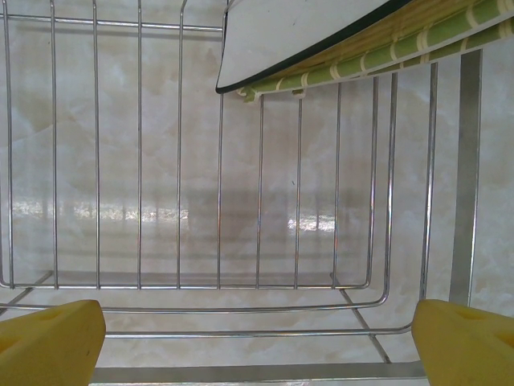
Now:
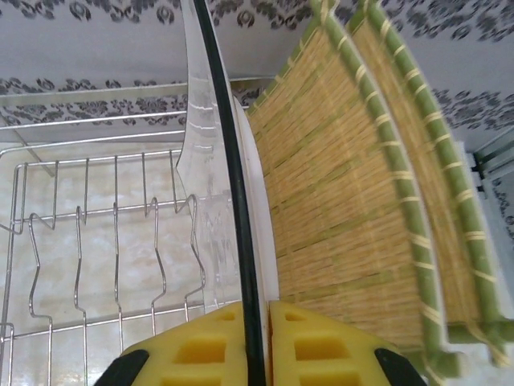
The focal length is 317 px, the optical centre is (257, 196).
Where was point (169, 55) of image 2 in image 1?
out of view
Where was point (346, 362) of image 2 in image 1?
on the gripper
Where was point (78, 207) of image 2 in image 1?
out of view
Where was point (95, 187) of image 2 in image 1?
out of view
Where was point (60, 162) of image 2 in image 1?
out of view
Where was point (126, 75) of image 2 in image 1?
out of view
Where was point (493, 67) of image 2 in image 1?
out of view
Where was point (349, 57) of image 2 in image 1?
out of view
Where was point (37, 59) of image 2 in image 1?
out of view
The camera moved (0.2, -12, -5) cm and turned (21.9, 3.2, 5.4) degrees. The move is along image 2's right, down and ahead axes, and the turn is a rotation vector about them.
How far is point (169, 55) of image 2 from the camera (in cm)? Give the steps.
Match in image 1: out of view, so can't triangulate
Depth ≈ 26.5 cm
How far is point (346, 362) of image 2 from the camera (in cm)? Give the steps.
Match in image 1: it moves with the camera, so can't triangulate
Depth ≈ 5.9 cm
